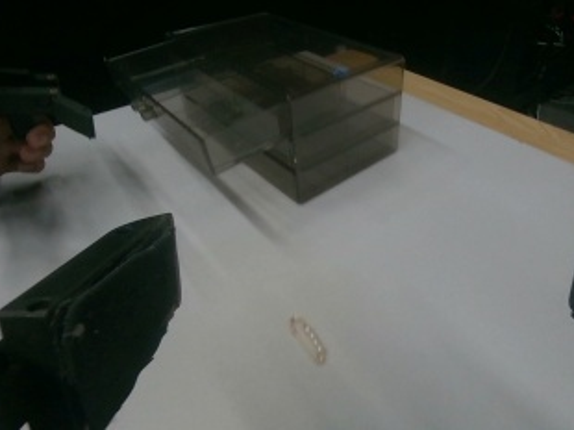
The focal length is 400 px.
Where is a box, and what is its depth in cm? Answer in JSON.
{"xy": [310, 101], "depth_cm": 31.7}
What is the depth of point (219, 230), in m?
0.35
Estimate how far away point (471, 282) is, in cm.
30.0
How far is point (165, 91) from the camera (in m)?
0.45
